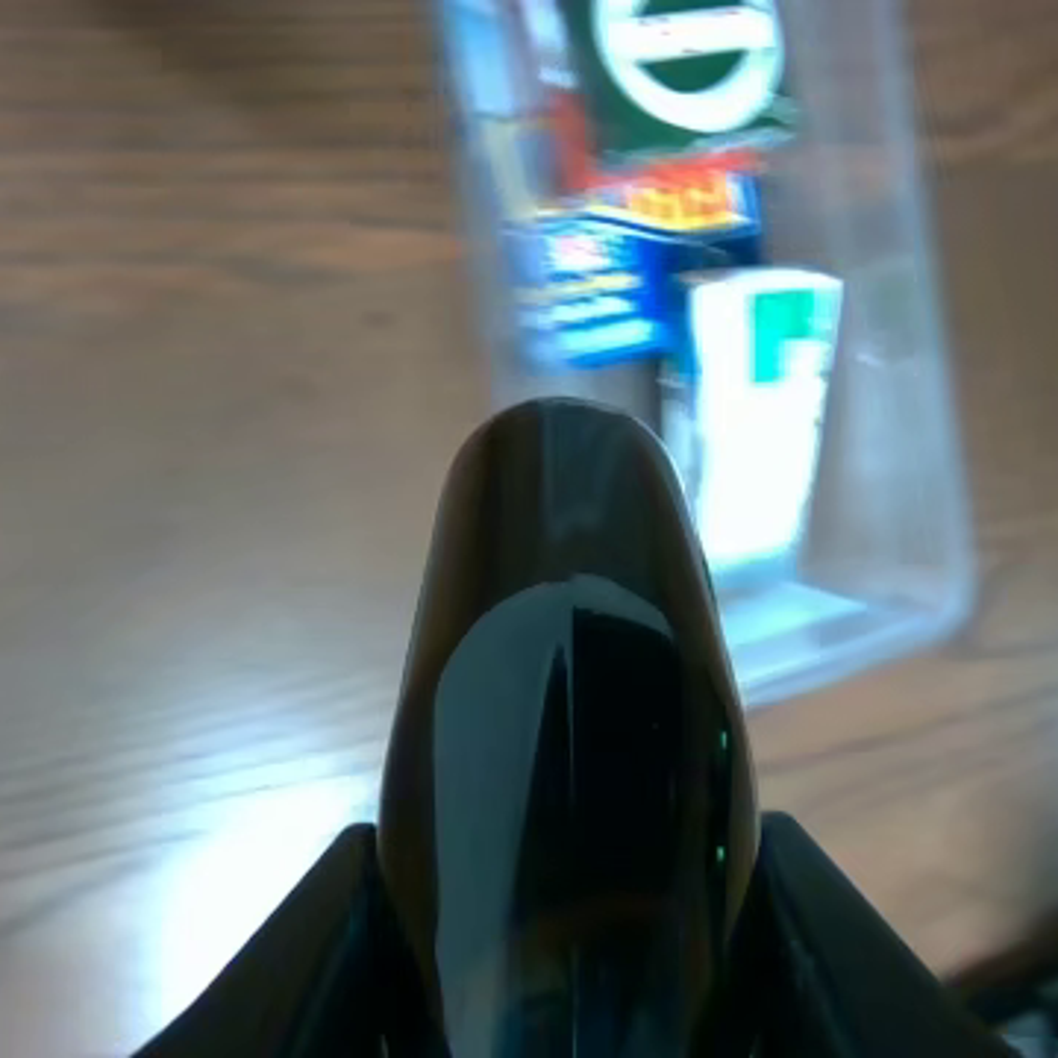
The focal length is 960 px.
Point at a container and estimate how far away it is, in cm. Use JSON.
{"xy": [697, 230], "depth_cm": 35.0}
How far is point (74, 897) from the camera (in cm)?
32.3
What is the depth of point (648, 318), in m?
0.345
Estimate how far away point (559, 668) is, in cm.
7.9
